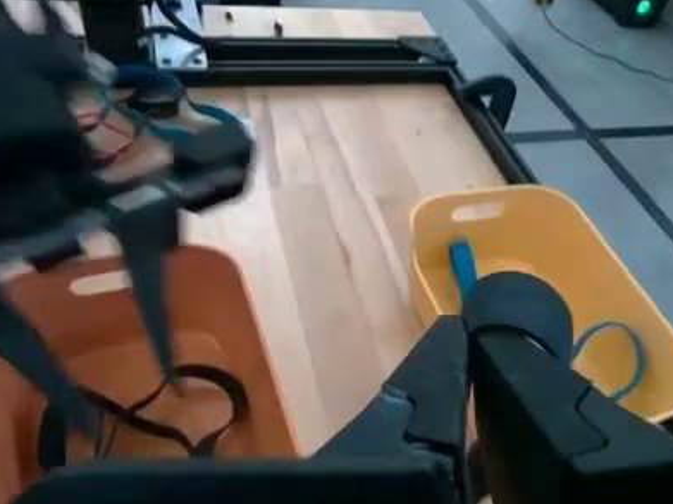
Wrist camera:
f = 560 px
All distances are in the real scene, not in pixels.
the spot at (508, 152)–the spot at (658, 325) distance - 27 centimeters.
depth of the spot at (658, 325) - 35 centimeters.
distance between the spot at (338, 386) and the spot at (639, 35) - 333 centimeters.
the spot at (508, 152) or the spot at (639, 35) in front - The spot at (508, 152).
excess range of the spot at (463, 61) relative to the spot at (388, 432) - 243 centimeters.
